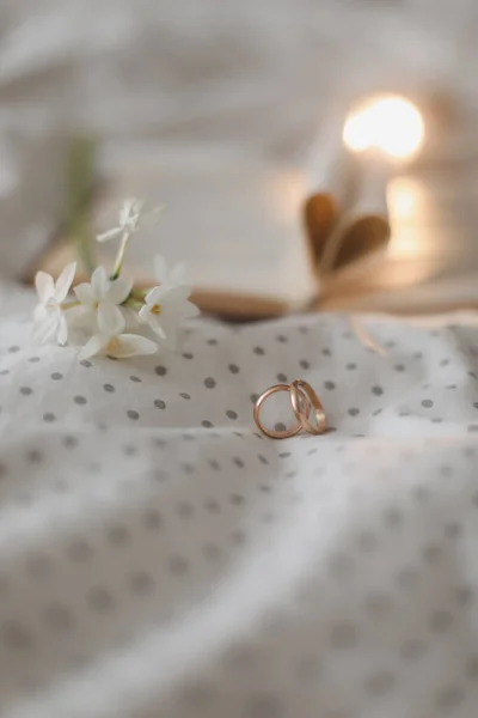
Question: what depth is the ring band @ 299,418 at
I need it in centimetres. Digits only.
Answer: 48.1

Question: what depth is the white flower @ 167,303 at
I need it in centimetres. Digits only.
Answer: 48.4

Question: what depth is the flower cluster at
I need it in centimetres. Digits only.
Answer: 47.9

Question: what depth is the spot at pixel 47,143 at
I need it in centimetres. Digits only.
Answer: 72.4

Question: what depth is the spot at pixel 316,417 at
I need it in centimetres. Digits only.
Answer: 48.6

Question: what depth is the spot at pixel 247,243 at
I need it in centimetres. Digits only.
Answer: 67.3

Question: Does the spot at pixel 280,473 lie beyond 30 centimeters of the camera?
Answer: yes

